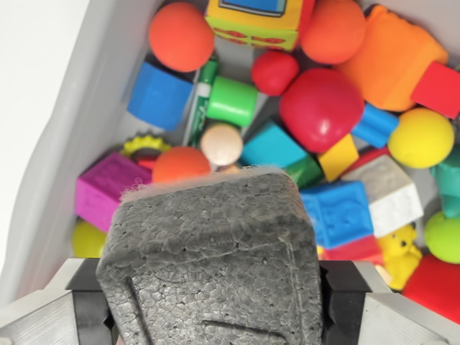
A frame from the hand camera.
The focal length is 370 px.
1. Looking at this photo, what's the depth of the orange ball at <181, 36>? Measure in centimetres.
32.5
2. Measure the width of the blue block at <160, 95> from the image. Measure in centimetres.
4.9
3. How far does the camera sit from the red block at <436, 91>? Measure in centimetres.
36.6
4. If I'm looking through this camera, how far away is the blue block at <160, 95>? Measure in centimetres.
33.7
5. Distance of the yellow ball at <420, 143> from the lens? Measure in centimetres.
36.8
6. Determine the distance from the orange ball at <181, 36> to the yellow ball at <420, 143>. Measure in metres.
0.248
